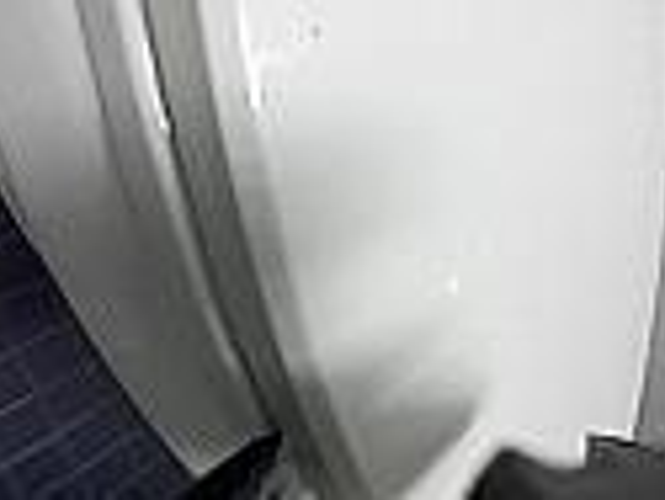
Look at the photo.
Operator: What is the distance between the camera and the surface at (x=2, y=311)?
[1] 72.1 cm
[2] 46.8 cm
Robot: 2
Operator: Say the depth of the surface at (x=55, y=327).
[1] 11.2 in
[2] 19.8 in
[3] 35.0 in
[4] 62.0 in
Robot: 2
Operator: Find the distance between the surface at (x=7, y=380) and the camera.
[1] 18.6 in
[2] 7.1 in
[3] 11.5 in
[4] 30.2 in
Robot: 1
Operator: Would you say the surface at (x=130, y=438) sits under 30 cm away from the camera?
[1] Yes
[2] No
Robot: 2
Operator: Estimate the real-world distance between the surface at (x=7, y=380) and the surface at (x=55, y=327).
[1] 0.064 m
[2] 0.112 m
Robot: 1
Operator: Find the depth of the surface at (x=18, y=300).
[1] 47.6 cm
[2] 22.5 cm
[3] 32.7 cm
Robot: 1
